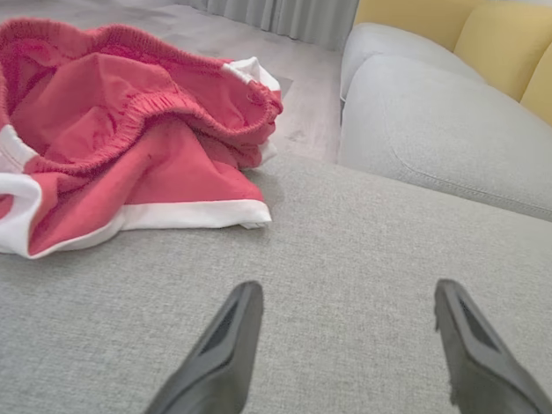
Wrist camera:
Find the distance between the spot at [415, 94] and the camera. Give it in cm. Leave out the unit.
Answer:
95.7
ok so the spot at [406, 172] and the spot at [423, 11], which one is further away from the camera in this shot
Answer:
spot at [423, 11]
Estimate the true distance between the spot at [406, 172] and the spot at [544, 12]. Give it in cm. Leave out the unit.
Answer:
149.3
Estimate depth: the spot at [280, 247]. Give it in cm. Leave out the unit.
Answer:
27.8
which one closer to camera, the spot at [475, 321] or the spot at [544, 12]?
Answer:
spot at [475, 321]
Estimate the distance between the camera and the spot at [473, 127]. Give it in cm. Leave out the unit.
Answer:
78.2
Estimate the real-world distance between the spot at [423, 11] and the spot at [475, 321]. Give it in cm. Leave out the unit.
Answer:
290.3
